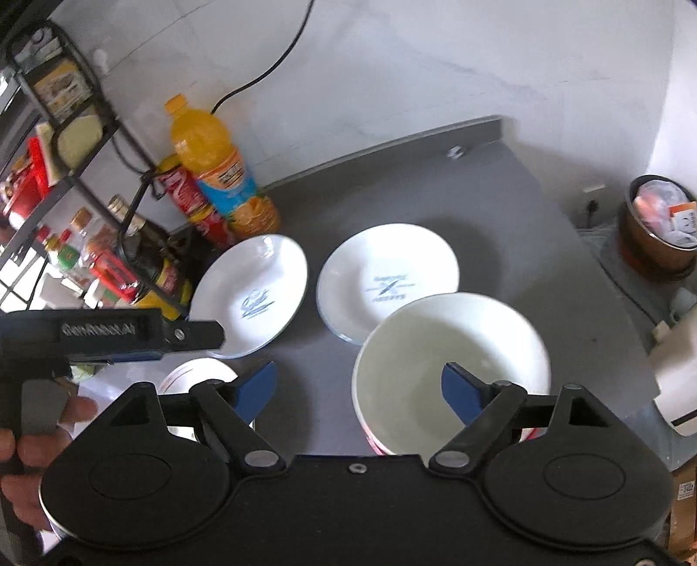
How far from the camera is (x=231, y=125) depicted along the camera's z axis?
17.02 inches

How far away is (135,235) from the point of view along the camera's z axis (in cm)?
40.2

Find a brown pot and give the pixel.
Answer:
(661, 226)

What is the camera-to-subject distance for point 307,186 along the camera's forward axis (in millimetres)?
540

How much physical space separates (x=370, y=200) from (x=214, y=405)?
475 mm

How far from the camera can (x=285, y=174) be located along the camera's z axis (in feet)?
1.744

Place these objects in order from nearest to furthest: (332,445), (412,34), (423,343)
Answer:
(423,343)
(332,445)
(412,34)

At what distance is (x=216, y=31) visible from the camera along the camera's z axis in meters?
0.305

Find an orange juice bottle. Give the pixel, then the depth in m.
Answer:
(223, 173), 0.408 m

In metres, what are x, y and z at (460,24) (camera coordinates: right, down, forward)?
(0.152, -0.395, 0.345)

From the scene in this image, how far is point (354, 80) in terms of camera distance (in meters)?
0.412

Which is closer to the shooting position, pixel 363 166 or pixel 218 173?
pixel 218 173

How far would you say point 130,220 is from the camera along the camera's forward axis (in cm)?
36.1

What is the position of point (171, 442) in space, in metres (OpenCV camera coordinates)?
(-0.040, 0.033, 0.055)

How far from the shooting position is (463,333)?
11.01 inches

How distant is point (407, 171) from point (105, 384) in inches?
27.80

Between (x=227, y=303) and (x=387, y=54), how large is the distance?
45.0 centimetres

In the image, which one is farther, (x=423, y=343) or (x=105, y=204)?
(x=105, y=204)

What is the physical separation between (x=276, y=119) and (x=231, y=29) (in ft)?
0.546
